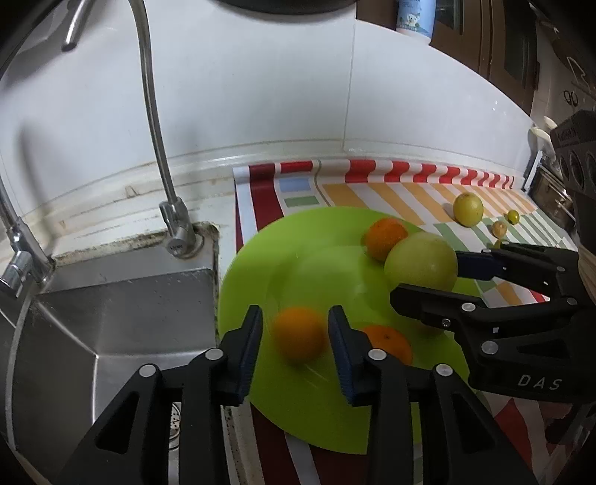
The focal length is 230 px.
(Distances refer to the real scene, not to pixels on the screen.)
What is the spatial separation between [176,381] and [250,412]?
0.247 ft

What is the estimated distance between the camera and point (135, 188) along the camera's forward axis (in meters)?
0.246

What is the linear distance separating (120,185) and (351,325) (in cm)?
32.5

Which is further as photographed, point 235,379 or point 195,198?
point 195,198

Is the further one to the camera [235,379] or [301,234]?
[301,234]

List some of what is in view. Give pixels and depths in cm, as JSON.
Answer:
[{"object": "tall faucet", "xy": [152, 111], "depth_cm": 13.2}, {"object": "steel sink", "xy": [130, 317], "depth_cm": 17.7}, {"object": "lime green plate", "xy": [317, 269], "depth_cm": 19.5}, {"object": "large yellow-green fruit", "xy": [421, 261], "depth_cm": 11.8}, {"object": "blurred orange", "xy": [298, 334], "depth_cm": 12.9}]

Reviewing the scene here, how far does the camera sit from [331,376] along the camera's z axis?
129 millimetres

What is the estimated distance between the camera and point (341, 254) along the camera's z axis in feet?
0.680

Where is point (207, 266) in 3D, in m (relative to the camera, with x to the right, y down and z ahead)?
(-0.091, 0.013, 0.226)

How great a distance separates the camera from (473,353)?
61 mm

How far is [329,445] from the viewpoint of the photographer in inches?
3.46

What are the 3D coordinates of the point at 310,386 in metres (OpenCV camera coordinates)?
(0.009, 0.079, 0.121)

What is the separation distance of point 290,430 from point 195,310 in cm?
13.7

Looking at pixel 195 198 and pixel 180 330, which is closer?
pixel 180 330

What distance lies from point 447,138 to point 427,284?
1.202 feet

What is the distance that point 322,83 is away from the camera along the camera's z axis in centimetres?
22.9

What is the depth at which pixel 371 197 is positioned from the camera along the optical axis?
296mm

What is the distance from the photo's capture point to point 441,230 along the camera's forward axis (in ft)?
0.835
